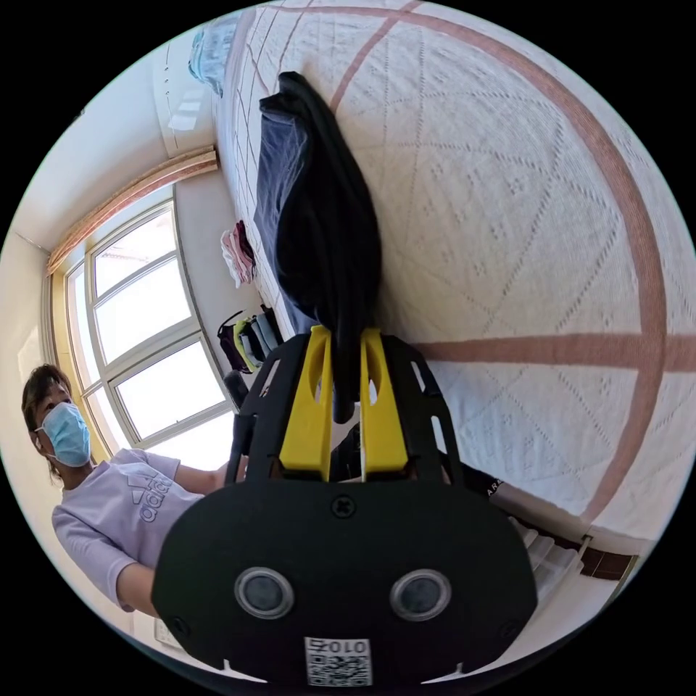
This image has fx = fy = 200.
From where this photo was taken, how far away is point (510, 324)?
A: 3.5 centimeters
B: 6.0 centimeters
C: 2.1 centimeters
Answer:
B
Say which is nearer to the lens: point (449, 211) or point (394, 209).
A: point (449, 211)
B: point (394, 209)
Answer:
A
In this picture, how far from the camera is point (494, 333)?
A: 6.8 centimeters
B: 3.2 centimeters
Answer:
A
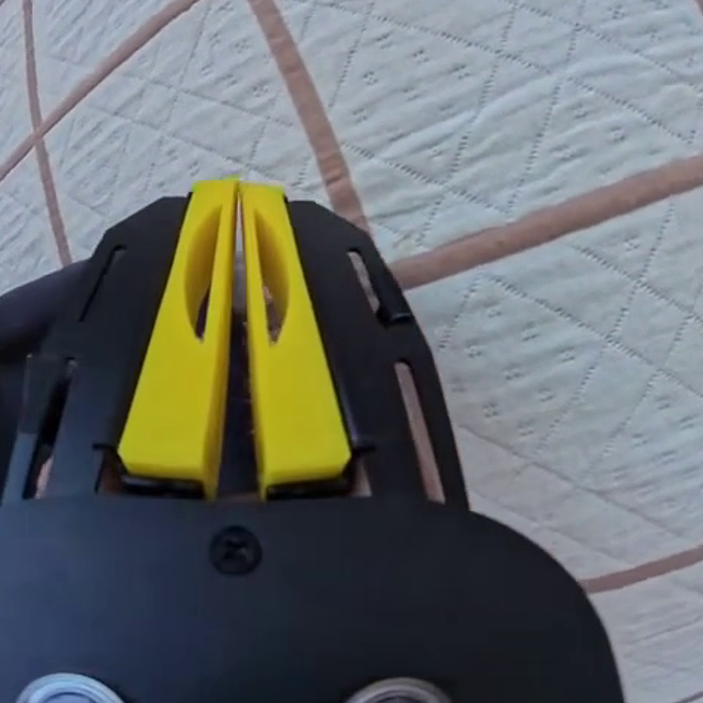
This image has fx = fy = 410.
From where this photo was taken, how far away is point (65, 126)?
A: 30.4 centimeters
B: 17.8 centimeters
Answer:
B
Say which is nearer to the lens: point (231, 526) or point (615, 161).
A: point (615, 161)
B: point (231, 526)
Answer:
B
In this picture, how far from the camera is point (135, 330)?
A: 3.8 centimeters
B: 7.2 centimeters
Answer:
B
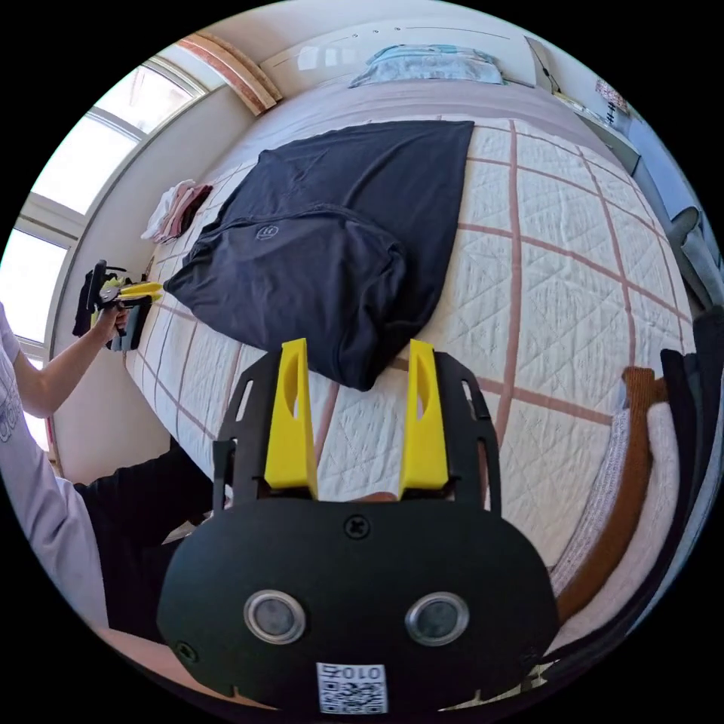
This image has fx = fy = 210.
From where this photo was taken, how far away is point (246, 250)?
A: 47.0 centimeters
B: 29.2 centimeters
Answer:
B
Say which is nearer to the lens: point (532, 419) or point (339, 297).
A: point (339, 297)
B: point (532, 419)
Answer:
B
In this picture, how far from the camera is point (515, 412)?
A: 7.8 centimeters
B: 59.3 centimeters
C: 30.1 centimeters
D: 15.3 centimeters
Answer:
D
